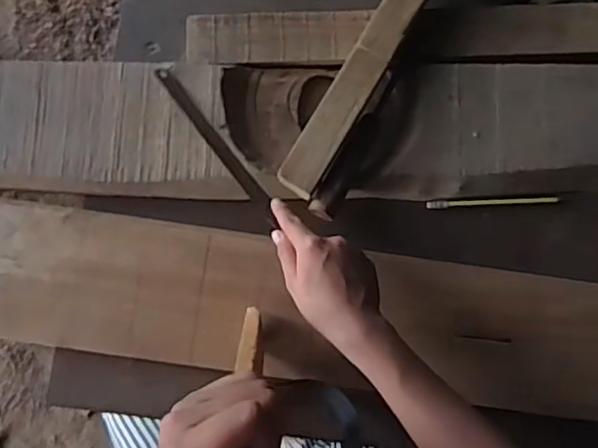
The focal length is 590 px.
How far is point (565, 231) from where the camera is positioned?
2.022ft

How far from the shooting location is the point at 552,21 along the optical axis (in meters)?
0.622

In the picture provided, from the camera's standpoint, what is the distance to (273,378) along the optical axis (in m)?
0.571

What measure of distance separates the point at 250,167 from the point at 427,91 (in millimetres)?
199

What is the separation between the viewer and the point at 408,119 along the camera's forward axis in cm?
60.1

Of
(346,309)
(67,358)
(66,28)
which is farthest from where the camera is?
(66,28)

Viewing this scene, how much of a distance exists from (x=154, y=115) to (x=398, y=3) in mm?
268

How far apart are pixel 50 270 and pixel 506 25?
20.88 inches

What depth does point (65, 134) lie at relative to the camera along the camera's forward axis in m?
0.593

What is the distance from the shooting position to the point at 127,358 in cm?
56.8

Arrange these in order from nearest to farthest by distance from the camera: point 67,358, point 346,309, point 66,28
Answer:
point 346,309 → point 67,358 → point 66,28

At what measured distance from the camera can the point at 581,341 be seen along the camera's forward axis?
1.857ft

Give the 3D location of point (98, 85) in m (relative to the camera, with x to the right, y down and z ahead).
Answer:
(-0.202, -0.139, 0.598)

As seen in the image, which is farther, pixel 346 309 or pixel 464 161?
pixel 464 161

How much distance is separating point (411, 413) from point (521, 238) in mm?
268

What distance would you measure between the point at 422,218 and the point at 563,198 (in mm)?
152

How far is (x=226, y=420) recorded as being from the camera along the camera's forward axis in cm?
26.6

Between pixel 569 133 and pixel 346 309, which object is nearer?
pixel 346 309

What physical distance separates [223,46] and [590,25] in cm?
39.2

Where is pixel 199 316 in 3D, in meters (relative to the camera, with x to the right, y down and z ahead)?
(-0.096, 0.090, 0.573)

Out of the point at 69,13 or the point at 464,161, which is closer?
the point at 464,161

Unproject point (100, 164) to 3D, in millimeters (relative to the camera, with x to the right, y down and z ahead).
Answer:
(-198, -59, 590)

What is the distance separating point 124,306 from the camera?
1.892 feet
